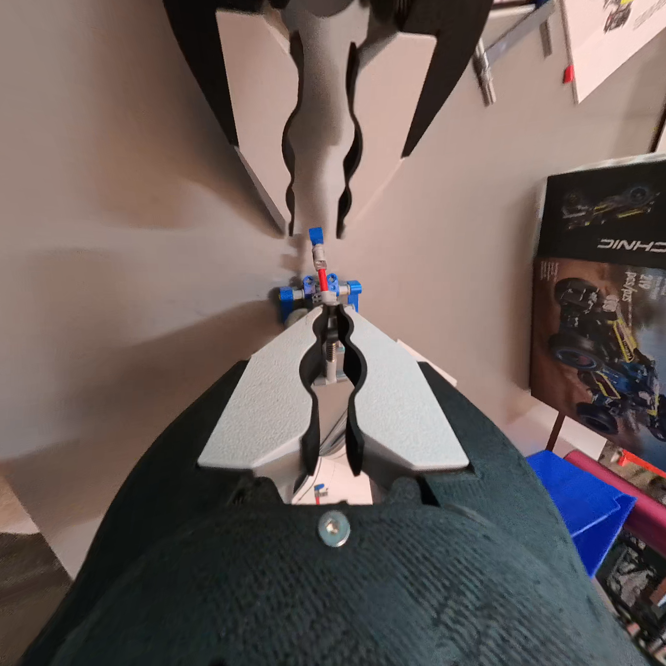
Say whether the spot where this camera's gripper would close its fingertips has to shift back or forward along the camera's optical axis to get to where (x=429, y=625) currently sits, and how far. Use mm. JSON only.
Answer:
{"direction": "back", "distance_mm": 113}

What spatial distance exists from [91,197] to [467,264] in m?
0.273

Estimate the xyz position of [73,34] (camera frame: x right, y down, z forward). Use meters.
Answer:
(-0.117, -0.135, 0.127)

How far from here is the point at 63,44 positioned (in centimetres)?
12.7

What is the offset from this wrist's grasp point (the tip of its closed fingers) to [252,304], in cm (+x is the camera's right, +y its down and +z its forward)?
(-5.7, -0.6, 4.6)

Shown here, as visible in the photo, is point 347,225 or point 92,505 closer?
point 347,225

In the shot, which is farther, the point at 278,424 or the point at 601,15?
the point at 601,15

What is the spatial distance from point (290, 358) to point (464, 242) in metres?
0.216

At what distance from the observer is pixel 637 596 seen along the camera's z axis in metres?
3.756

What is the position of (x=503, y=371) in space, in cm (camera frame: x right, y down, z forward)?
(20.2, 4.5, 33.1)

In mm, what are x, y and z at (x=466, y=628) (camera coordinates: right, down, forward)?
(19, 42, 39)

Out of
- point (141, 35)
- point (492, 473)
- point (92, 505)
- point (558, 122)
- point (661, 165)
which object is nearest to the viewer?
point (492, 473)

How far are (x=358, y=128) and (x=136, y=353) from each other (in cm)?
18.4

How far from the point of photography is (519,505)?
0.056 m

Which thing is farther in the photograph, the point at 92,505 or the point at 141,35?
the point at 92,505

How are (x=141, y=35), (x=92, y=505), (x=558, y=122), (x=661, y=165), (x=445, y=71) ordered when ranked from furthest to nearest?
(x=558, y=122) > (x=92, y=505) > (x=661, y=165) > (x=141, y=35) > (x=445, y=71)

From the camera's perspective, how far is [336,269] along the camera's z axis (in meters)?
0.212

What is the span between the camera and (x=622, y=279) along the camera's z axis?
0.220 metres

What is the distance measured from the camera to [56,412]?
7.05 inches

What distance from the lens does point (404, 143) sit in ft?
0.394

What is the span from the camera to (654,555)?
142.48 inches

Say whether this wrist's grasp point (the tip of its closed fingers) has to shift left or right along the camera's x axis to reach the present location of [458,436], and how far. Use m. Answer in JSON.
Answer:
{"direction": "right", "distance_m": 0.031}

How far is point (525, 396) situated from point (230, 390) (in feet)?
1.337

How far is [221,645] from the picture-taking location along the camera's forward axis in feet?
0.124

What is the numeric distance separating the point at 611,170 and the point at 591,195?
0.061 ft

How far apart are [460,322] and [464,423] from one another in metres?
0.226

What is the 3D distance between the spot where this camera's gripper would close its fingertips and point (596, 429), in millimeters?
335
